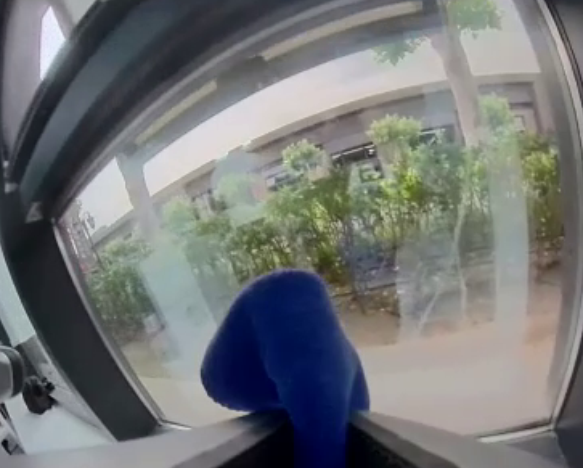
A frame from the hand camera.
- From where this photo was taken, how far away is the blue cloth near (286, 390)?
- Looks like 3.2 inches.
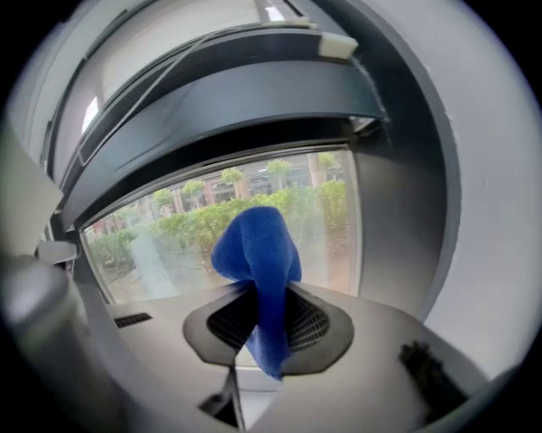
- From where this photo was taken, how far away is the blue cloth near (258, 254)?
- Looks like 3.6 inches.
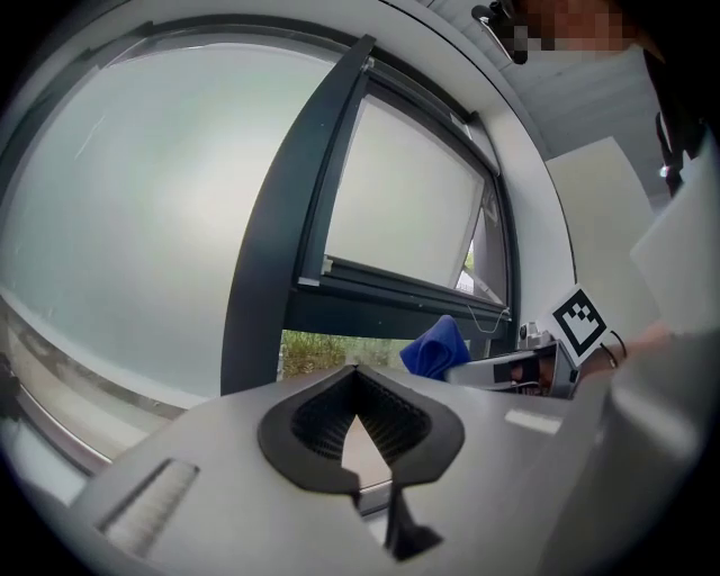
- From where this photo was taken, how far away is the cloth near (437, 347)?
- Looks like 6.9 inches.
